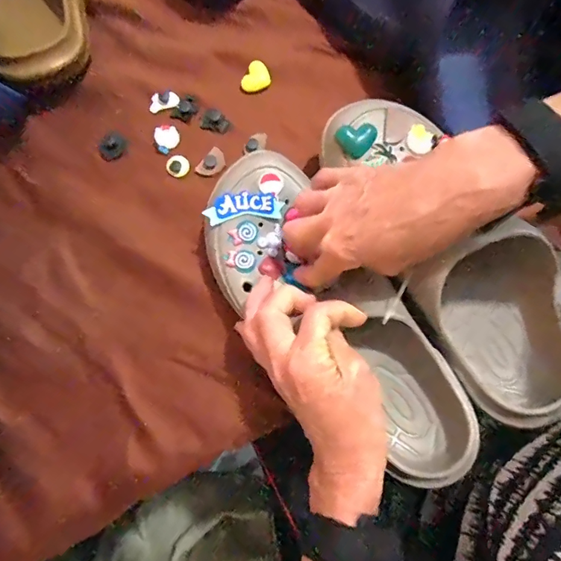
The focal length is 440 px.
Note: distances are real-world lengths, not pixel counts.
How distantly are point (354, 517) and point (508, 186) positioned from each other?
21.0cm

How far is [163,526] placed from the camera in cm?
79.5

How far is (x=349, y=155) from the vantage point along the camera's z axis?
35.7 cm

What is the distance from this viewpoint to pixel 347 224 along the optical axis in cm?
28.5

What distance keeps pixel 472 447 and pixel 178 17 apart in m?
0.489

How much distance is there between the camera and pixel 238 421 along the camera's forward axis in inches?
14.66

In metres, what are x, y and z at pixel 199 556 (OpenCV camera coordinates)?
(-0.130, 0.442, 0.699)

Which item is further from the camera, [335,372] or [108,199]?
[108,199]

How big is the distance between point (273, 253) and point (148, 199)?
14.9 centimetres

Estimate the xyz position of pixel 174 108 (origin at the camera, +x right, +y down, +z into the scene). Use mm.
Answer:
(-105, -170, 429)

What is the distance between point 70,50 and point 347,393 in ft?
1.341

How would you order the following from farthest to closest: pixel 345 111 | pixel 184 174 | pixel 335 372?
1. pixel 184 174
2. pixel 345 111
3. pixel 335 372

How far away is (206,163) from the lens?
1.357ft

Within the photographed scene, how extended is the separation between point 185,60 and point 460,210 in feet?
1.094

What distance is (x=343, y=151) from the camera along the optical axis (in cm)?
35.9

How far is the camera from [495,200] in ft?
0.792

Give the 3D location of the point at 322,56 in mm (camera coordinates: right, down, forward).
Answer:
(43, -231, 449)

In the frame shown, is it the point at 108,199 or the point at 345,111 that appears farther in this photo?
the point at 108,199

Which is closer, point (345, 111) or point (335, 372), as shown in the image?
point (335, 372)

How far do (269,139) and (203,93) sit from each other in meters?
0.080

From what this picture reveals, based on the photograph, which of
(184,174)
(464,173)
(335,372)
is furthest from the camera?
(184,174)

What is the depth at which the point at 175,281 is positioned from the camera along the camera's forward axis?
1.327 ft

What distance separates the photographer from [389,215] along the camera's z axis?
0.887ft
